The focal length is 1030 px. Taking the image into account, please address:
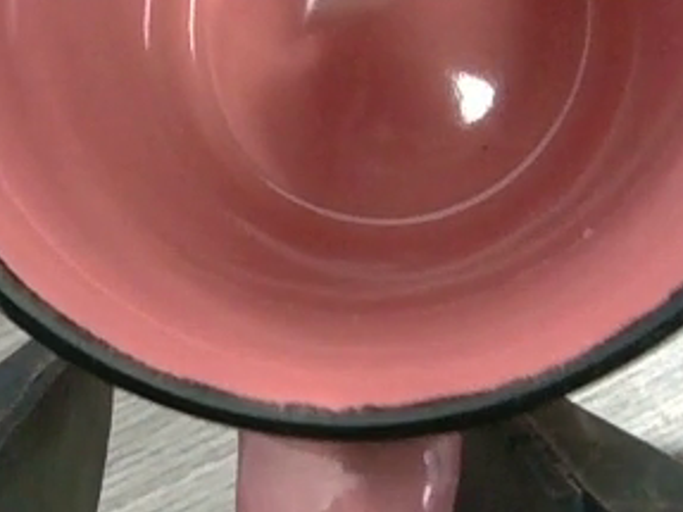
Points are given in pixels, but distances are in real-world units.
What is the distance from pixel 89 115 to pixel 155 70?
19mm

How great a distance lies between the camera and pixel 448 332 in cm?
9.2

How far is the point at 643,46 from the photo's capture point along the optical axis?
117 millimetres

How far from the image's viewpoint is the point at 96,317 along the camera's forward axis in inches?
3.22

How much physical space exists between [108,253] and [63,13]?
0.032 metres

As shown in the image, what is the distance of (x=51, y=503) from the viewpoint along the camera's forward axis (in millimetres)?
112

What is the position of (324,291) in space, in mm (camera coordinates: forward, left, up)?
(114, 2, -4)

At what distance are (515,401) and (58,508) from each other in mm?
63

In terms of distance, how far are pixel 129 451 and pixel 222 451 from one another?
0.064 feet

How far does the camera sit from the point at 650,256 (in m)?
0.084

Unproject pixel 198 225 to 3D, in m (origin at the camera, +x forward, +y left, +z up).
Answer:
(0.119, 0.017, 0.004)

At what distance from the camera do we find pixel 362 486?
0.088 meters

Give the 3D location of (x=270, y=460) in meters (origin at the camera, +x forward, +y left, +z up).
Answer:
(0.089, 0.006, -0.017)

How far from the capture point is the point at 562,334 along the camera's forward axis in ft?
0.262

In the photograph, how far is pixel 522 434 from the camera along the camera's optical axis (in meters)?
0.100

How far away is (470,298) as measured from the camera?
10.3 cm
